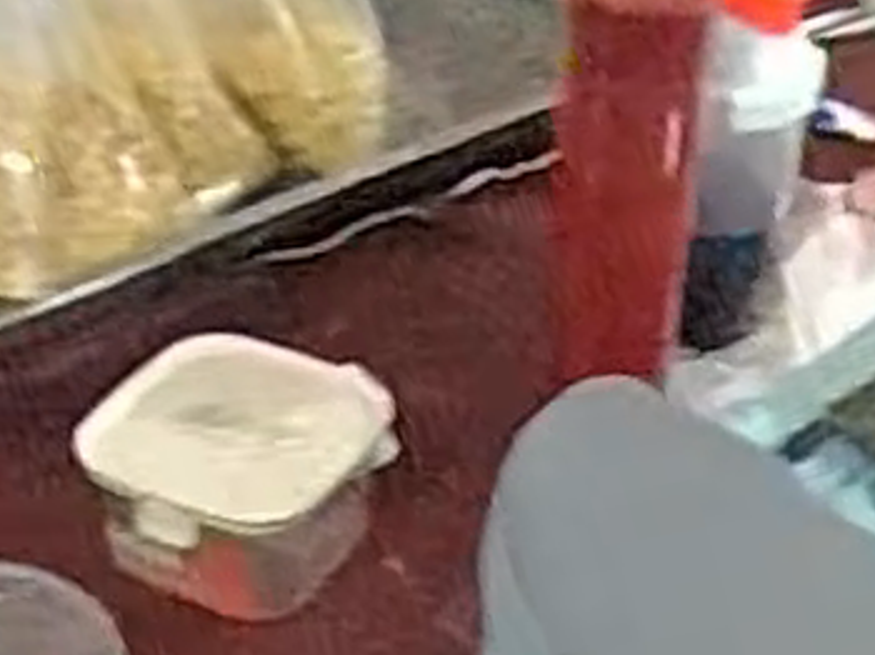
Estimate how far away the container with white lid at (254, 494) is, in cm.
81.4
